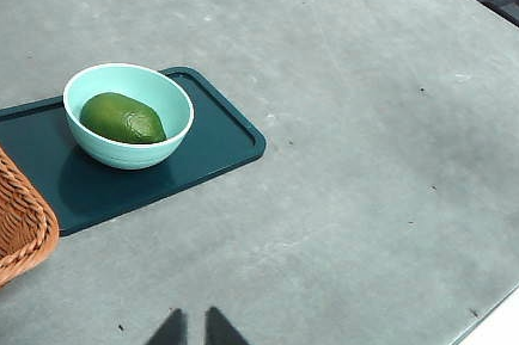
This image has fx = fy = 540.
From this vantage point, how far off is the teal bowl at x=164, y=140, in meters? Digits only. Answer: 0.523
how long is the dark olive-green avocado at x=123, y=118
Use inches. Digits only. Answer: 3.2
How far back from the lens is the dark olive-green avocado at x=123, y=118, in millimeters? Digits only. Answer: 503
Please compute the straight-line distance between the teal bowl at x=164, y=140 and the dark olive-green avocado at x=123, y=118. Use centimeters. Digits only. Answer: 4.5
